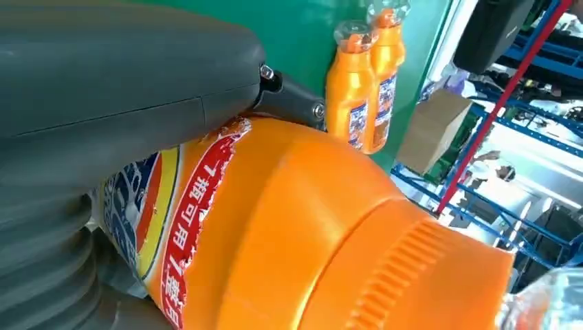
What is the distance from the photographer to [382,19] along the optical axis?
0.452 meters

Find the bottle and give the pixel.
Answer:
[309,240]

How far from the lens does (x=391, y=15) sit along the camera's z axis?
0.447 metres
